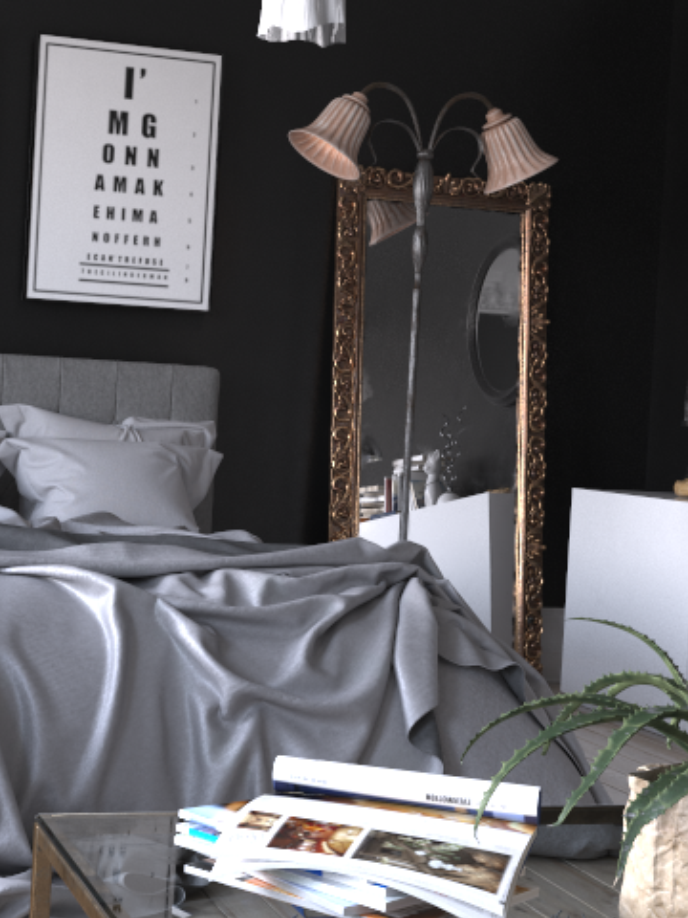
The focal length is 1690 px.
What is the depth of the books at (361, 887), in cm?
197.9
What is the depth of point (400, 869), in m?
1.960
